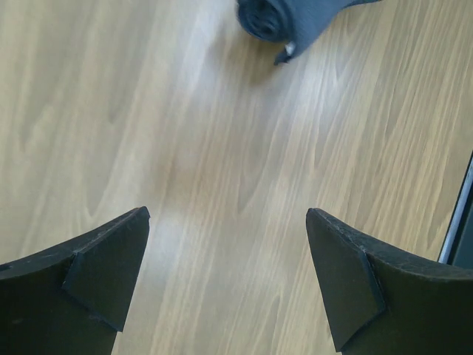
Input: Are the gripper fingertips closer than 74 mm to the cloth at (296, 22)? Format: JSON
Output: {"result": false}
